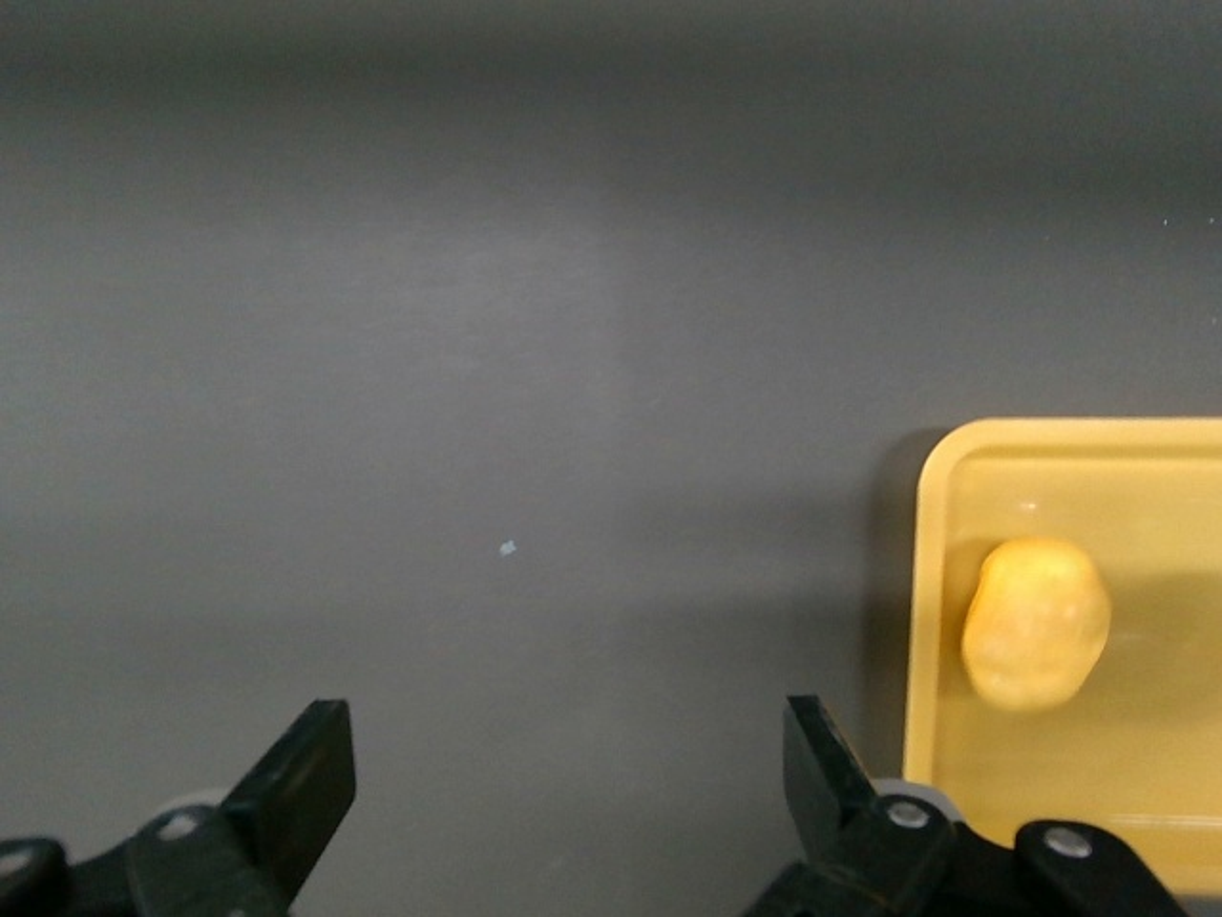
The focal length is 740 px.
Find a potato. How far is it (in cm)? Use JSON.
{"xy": [1033, 623], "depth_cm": 36.9}
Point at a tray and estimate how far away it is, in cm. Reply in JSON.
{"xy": [936, 631], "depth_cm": 39.5}
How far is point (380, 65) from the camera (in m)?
0.403
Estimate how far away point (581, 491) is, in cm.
42.5
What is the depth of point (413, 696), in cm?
44.7
